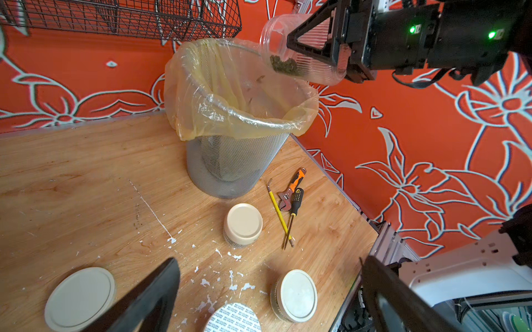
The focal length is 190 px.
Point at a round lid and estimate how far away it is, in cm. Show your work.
Position in the image: (233, 317)
Edges: (210, 317), (256, 317)
Apparent size = 256 - 210 = 46 px
Actual size ≈ 6.7 cm
Depth = focal length × actual size / apparent size = 190 × 6.7 / 46 = 27.7 cm
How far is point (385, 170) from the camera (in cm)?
66.6
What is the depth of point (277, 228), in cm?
51.4
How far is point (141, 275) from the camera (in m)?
0.35
